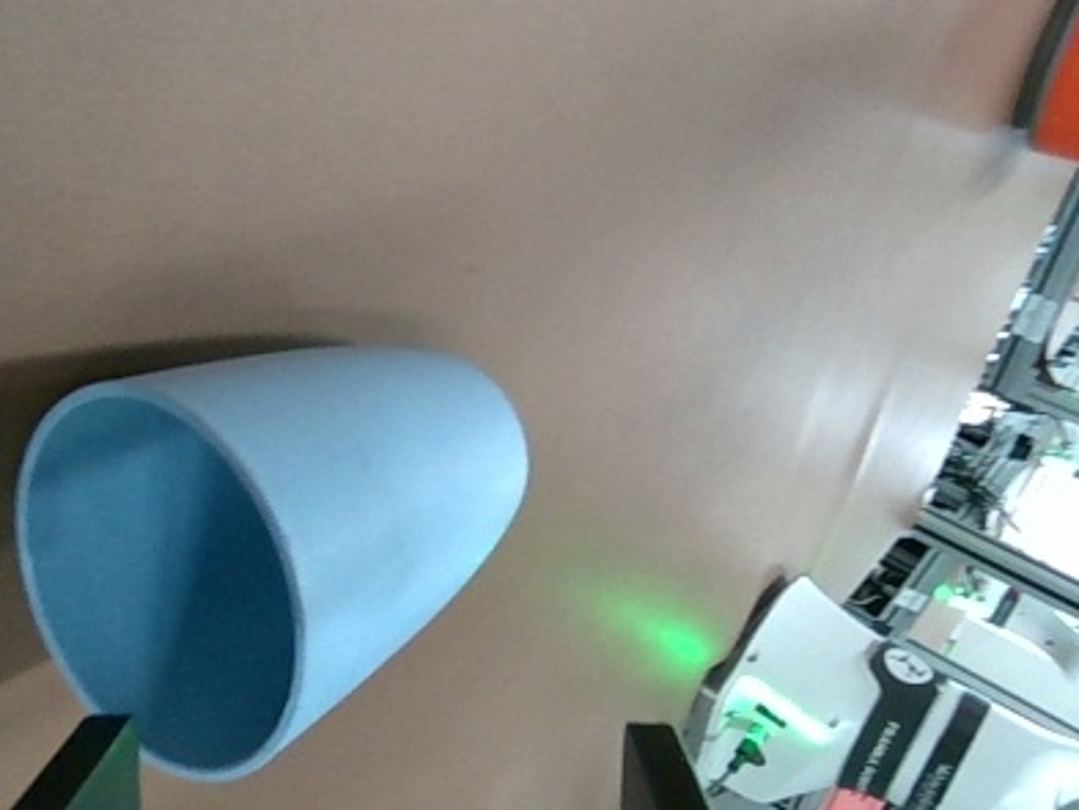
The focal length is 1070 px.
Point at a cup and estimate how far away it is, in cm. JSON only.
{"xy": [185, 490], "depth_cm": 22.7}
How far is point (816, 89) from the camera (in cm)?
47.7
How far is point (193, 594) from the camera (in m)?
0.225
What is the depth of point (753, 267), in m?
0.508
